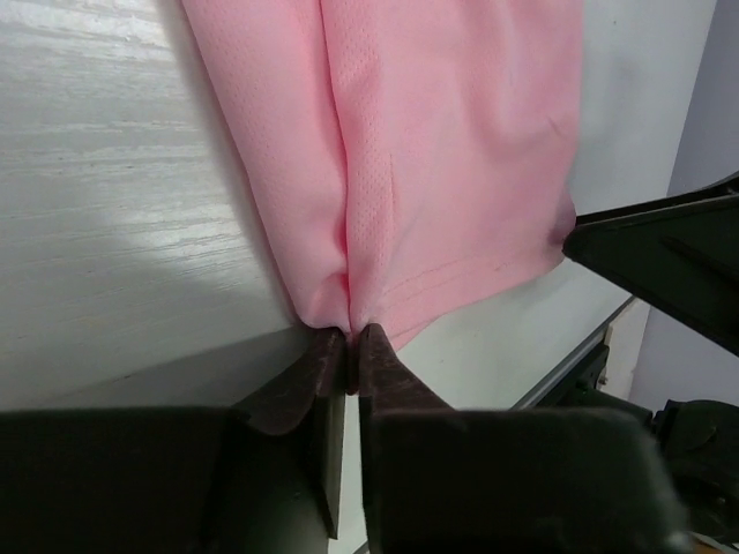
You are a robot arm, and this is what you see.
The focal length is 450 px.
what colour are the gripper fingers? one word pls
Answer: Black
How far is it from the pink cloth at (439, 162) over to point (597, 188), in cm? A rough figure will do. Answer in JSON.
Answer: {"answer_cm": 22}
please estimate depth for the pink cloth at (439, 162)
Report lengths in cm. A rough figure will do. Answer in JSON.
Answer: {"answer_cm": 16}
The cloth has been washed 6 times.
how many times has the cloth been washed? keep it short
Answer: 6 times
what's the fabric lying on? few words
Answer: a white, wood-grained surface
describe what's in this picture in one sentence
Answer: A dark gripper pinches the edge of a pink cloth on a white tabletop, with another dark pointed gripper part touching the cloth at the right.
